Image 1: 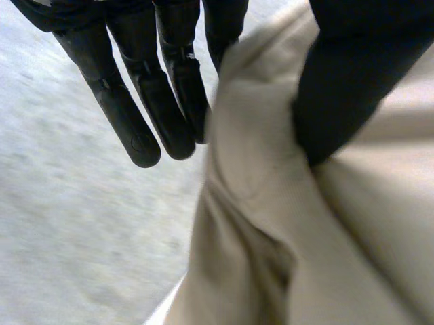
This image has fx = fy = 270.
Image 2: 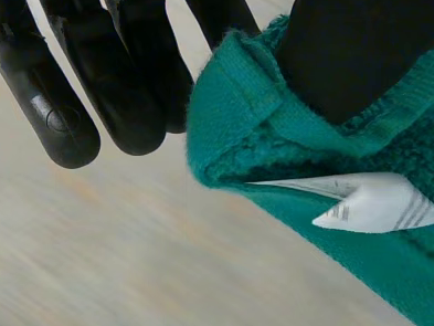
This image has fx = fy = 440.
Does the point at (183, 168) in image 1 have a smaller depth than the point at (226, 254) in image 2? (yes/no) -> no
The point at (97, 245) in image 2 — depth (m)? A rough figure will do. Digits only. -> 0.54
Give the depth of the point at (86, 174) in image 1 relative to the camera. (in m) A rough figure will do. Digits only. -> 0.58
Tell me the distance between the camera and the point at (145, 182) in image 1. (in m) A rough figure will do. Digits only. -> 0.65
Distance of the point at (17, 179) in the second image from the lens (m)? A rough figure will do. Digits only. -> 0.56
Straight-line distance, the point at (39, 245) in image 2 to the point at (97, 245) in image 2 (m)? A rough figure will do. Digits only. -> 0.08
